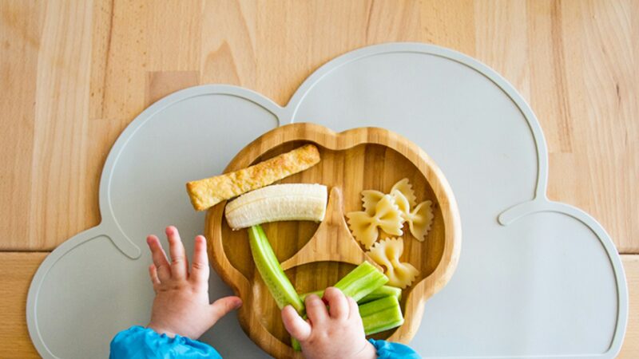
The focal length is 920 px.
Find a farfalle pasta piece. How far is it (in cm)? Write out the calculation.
Pixel: (376, 222)
Opposite edges: (352, 231), (400, 211)
Span in pixels = √((400 - 352)² + (231 - 211)²) = 52 px
Physical span ≈ 4.0 cm
Depth = focal length × physical span / span in pixels = 920 × 4.0 / 52 = 70.8 cm
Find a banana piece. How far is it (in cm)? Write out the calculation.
Pixel: (278, 205)
Opposite edges: (225, 213), (327, 197)
Span in pixels = √((327 - 225)² + (213 - 197)²) = 103 px
Physical span ≈ 7.9 cm
Depth = focal length × physical span / span in pixels = 920 × 7.9 / 103 = 70.6 cm
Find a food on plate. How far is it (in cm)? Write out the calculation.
Pixel: (250, 176)
Opposite edges: (191, 199), (319, 152)
Span in pixels = √((319 - 191)² + (199 - 152)²) = 136 px
Physical span ≈ 10.4 cm
Depth = focal length × physical span / span in pixels = 920 × 10.4 / 136 = 70.4 cm
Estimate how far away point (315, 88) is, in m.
0.777
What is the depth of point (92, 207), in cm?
76.5
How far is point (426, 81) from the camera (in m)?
0.777
